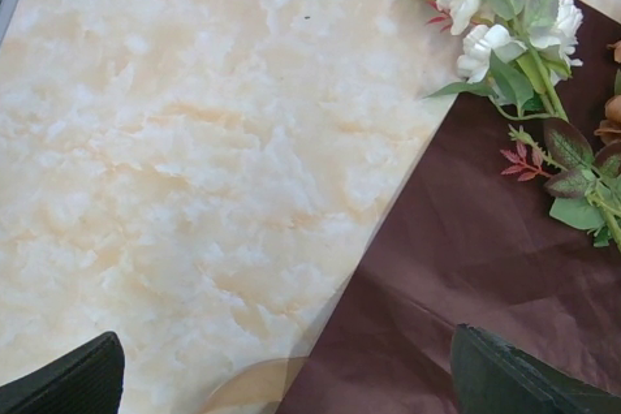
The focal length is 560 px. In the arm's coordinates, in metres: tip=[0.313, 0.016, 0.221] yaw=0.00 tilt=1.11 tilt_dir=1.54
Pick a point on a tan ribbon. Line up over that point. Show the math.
Tan ribbon: pixel (259, 386)
Where the gripper would land: (274, 379)
Error right in the image ≈ -0.009 m
Error up in the image ≈ -0.004 m
Image right, in the arm's axes = (cos(yaw), sin(yaw)) = (cos(0.00), sin(0.00)) = (1.000, 0.000)
Image up, in the arm's axes = (-sin(yaw), cos(yaw)) = (0.000, 1.000)
Move = error right × image right + error up × image up = -0.009 × (1.000, 0.000) + (-0.004) × (0.000, 1.000) = (-0.009, -0.004) m
Target = tip + move = (0.313, 0.016) + (-0.009, -0.004) = (0.304, 0.012) m
Distance to move = √((-0.009)² + (-0.004)²) = 0.010 m
Lined up to begin with (within 0.02 m)? 0.010 < 0.02, so yes
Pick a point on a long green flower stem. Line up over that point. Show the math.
Long green flower stem: pixel (612, 214)
Where the gripper would land: (274, 379)
Error right in the image ≈ 0.210 m
Error up in the image ≈ 0.102 m
Image right, in the arm's axes = (cos(yaw), sin(yaw)) = (cos(0.00), sin(0.00)) = (1.000, 0.000)
Image up, in the arm's axes = (-sin(yaw), cos(yaw)) = (0.000, 1.000)
Move = error right × image right + error up × image up = 0.210 × (1.000, 0.000) + 0.102 × (0.000, 1.000) = (0.210, 0.102) m
Target = tip + move = (0.313, 0.016) + (0.210, 0.102) = (0.523, 0.118) m
Distance to move = √(0.210² + 0.102²) = 0.233 m
Lined up to begin with (within 0.02 m)? 0.233 ≥ 0.02, so no
